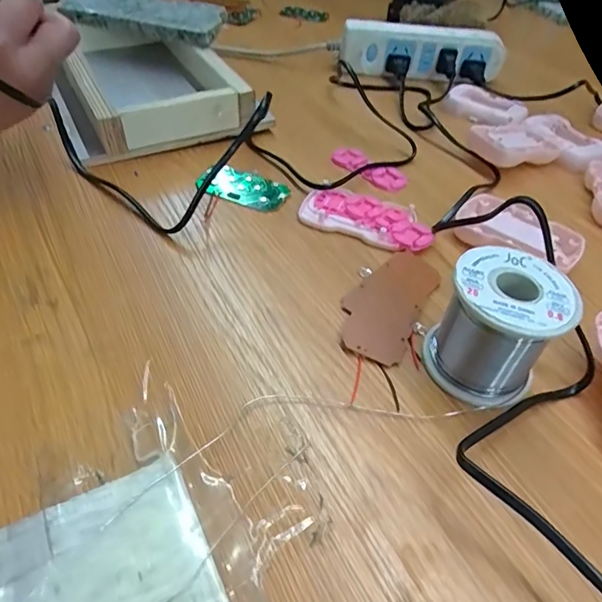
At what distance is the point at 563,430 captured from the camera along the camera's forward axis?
256 millimetres

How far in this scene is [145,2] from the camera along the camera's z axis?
57.5cm

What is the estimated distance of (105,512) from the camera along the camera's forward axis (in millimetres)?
208

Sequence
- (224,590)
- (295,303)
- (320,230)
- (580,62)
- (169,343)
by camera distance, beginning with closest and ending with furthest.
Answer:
(224,590), (169,343), (295,303), (320,230), (580,62)

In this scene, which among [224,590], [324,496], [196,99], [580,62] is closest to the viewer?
[224,590]

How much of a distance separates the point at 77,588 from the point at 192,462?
6.5cm

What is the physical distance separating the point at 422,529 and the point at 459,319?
0.108 m

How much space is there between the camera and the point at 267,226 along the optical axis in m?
0.375

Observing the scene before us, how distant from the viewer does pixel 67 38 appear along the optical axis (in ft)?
1.103

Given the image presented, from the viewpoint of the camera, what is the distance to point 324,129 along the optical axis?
0.567m

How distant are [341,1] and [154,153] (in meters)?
0.819

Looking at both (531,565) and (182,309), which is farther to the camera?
(182,309)

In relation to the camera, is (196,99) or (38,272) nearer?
(38,272)

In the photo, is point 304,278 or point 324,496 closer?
point 324,496

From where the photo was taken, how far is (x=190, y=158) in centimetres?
45.5

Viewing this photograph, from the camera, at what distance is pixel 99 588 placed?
0.613 feet

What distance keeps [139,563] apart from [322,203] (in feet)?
0.921

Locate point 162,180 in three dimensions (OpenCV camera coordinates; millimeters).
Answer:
(-131, -113, 454)

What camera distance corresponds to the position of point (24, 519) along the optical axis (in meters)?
0.203

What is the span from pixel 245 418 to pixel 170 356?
0.064m

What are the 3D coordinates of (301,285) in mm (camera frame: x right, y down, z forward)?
(0, -10, 329)

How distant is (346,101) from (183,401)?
1.436ft

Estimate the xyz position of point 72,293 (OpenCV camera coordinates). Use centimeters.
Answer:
(-14.9, -0.5, 31.3)
